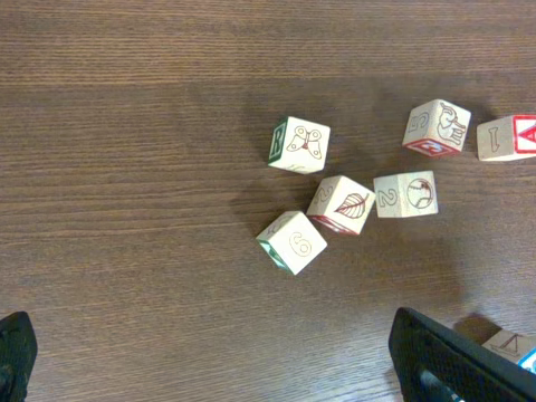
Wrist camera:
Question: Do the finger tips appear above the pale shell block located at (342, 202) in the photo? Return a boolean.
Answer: False

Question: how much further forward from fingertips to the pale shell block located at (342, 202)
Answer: Around 0.147 meters

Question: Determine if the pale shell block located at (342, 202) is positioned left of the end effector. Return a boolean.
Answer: False

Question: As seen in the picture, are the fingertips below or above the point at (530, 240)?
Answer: Below

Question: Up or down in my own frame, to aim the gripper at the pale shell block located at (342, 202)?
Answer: Down

